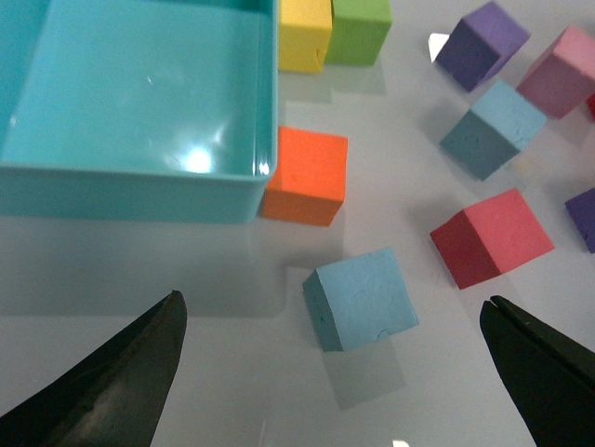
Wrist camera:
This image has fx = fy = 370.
Does the orange cube @ (x=306, y=176) lie beyond 400 millimeters of the camera? Answer in JSON. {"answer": false}
Estimate the camera's range to pixel (x=303, y=47). Report lengths in millimetres. Answer in JSON. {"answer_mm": 370}
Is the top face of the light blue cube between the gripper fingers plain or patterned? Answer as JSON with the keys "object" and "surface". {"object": "light blue cube", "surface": "plain"}
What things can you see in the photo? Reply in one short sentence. I can see a teal tray, several colored cubes, a pale tabletop and two black gripper fingers.
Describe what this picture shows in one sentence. A gripper with black fingers is held over a pale, shiny surface where colorful cubes are scattered beside a teal tray.
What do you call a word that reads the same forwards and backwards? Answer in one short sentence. It is called a palindrome.
Is the separation between pixel (x=358, y=67) and the camera under 600 millimeters? Answer in JSON. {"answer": true}
